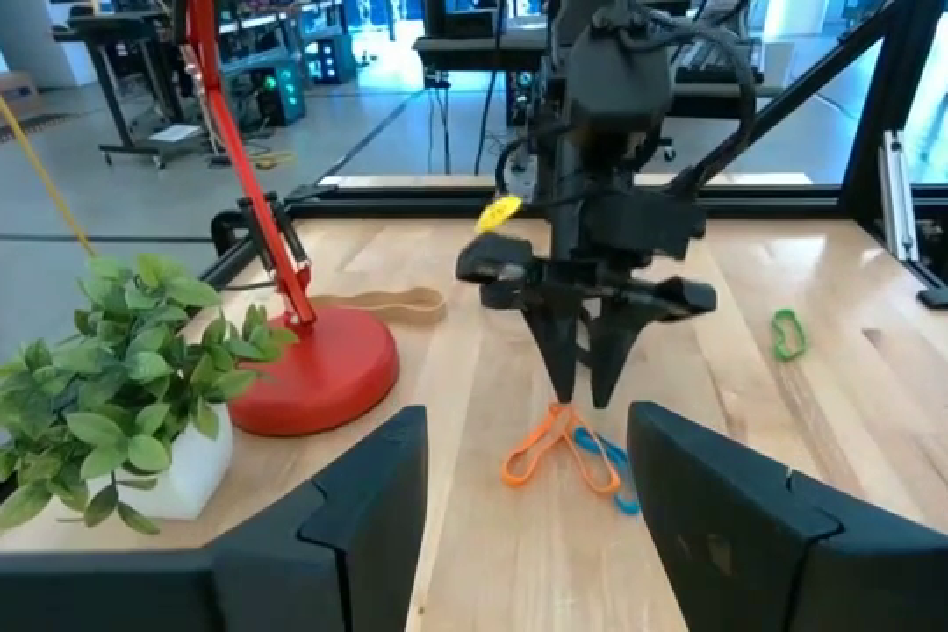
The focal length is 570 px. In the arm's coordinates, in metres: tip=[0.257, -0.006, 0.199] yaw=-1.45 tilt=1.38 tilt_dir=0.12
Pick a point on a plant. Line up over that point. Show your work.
Plant: pixel (99, 397)
Where the gripper would land: below the image
Error right in the image ~ -0.199 m
Error up in the image ~ 0.138 m
Image right, in the arm's axes = (cos(yaw), sin(yaw)) = (cos(-1.45), sin(-1.45)) = (0.121, -0.993)
Image up, in the arm's axes = (-sin(yaw), cos(yaw)) = (0.993, 0.121)
Move = error right * image right + error up * image up = -0.199 * (0.121, -0.993) + 0.138 * (0.993, 0.121) = (0.113, 0.214) m
Target = tip + move = (0.257, -0.006) + (0.113, 0.214) = (0.370, 0.208) m
Length of the move = sqrt(0.113**2 + 0.214**2) = 0.242 m
Lined up to begin with (within 0.02 m)? 0.242 >= 0.02, so no
